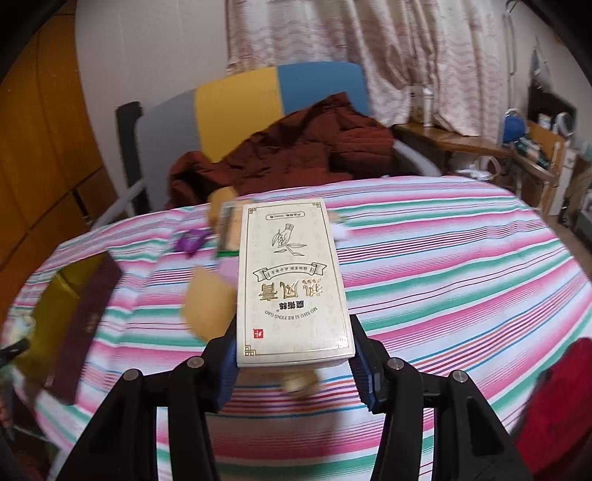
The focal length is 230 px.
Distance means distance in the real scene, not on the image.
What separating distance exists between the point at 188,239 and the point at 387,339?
0.313 meters

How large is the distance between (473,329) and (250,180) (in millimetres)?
819

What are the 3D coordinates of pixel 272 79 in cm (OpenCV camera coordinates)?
(-9.3, -76.9, 74.5)

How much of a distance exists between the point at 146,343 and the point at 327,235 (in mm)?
257

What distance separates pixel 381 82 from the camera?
2.744 ft

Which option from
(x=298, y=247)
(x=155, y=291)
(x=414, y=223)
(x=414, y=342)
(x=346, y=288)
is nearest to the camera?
(x=298, y=247)

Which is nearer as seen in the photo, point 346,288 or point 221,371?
point 221,371

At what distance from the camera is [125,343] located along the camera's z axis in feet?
0.743

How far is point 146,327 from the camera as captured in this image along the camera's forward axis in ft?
0.804

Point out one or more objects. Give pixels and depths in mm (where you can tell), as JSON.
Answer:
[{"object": "red cloth", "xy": [555, 399]}, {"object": "brown jacket", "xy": [296, 155], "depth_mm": 838}]

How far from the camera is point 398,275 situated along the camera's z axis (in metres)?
0.264

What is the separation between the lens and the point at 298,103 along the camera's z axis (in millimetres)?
788

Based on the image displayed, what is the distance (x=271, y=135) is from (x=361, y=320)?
796 millimetres

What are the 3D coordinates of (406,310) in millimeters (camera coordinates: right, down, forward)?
(124, 56, 225)

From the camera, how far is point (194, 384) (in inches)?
2.46

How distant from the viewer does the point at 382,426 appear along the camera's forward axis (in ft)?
0.454

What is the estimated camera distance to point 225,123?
824 mm

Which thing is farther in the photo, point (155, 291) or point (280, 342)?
point (155, 291)
